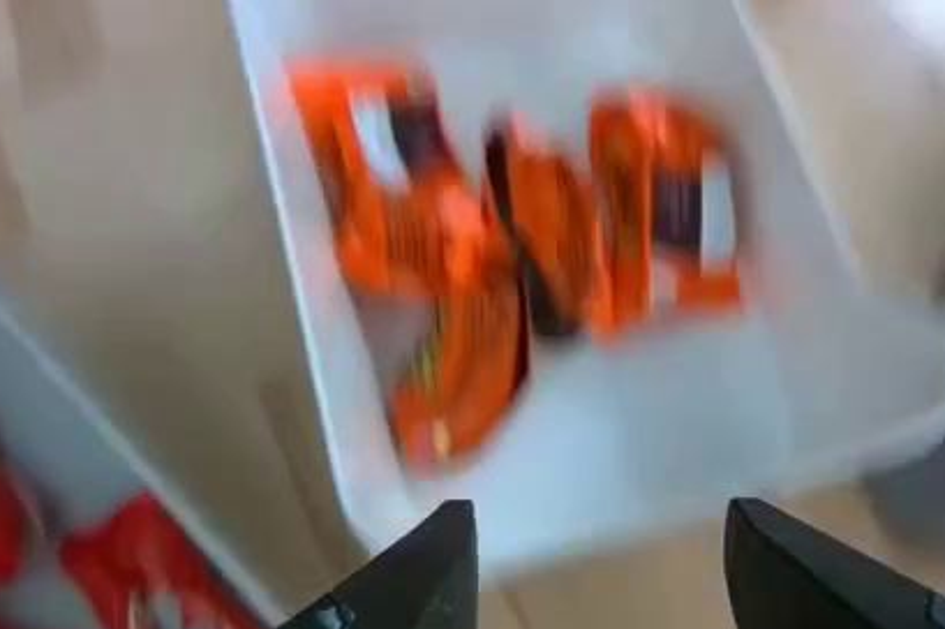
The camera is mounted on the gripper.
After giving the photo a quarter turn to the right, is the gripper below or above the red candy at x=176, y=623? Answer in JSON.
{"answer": "below"}
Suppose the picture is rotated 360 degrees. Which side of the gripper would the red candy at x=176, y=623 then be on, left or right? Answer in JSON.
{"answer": "left"}
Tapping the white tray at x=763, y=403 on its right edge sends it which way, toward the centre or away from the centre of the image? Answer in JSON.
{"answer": "toward the centre"}
